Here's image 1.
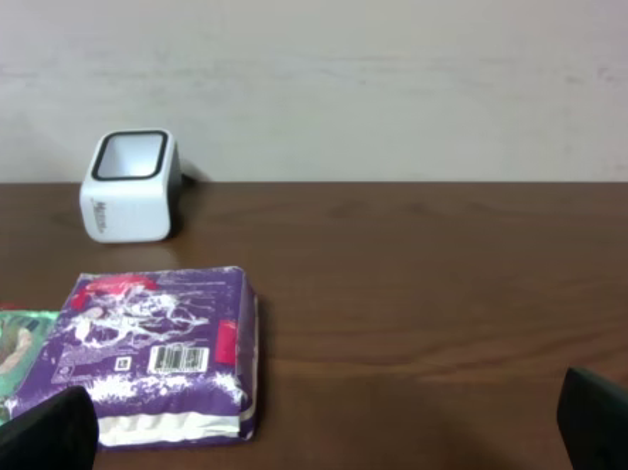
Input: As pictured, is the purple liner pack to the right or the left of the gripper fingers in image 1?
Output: left
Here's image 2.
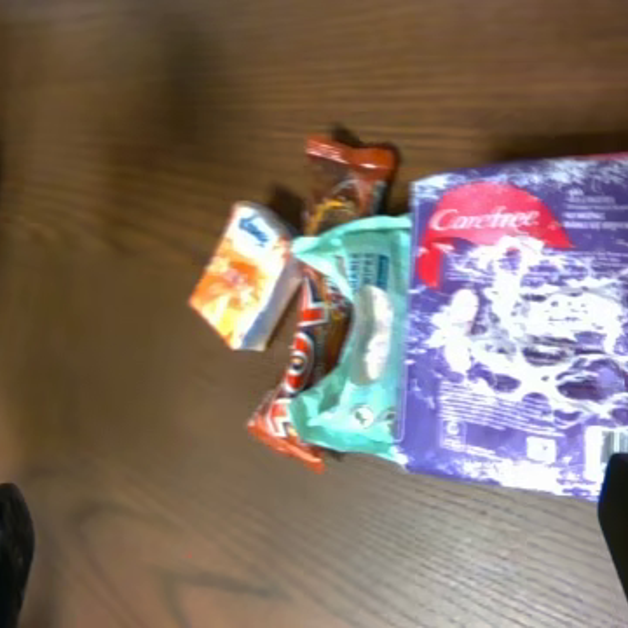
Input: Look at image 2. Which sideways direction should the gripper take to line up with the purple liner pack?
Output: right
